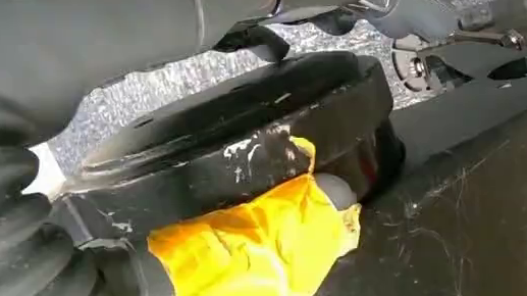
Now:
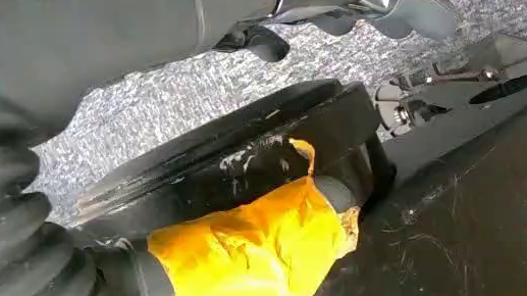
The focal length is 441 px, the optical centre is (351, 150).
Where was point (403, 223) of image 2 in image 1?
[405, 216]
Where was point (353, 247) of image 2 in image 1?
[354, 245]
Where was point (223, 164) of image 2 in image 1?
[227, 152]
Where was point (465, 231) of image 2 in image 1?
[466, 225]
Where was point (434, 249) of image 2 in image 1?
[433, 243]
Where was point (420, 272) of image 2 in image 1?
[416, 264]
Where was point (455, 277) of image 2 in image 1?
[450, 269]
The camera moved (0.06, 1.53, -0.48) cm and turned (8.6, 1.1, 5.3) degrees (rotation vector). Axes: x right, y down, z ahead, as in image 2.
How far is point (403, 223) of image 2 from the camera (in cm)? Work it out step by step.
Match in image 1: (405, 216)
Lens distortion: small
With the camera's turn undone = (405, 216) rotated by (-8.6, -1.1, -5.3) degrees = (407, 280)
Shift in y = 280 - 223 = 57 px
Pixels from centre = 280 - 150 = 130 px
Depth = (focal length * move down - pixels from centre * move ahead) / shift = (441 * 1.53 - 130 * (-0.48)) / 57 = (674.73 - (-62.4)) / 57 = 737.13 / 57 = 12.9 cm
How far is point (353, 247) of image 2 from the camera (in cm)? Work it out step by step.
Match in image 1: (354, 245)
Lens distortion: small
With the camera's turn undone = (354, 245) rotated by (-8.6, -1.1, -5.3) degrees = (358, 317)
Shift in y = 317 - 247 = 70 px
Pixels from centre = 317 - 150 = 167 px
Depth = (focal length * move down - pixels from centre * move ahead) / shift = (441 * 1.53 - 167 * (-0.48)) / 70 = (674.73 - (-80.16)) / 70 = 754.89 / 70 = 10.8 cm
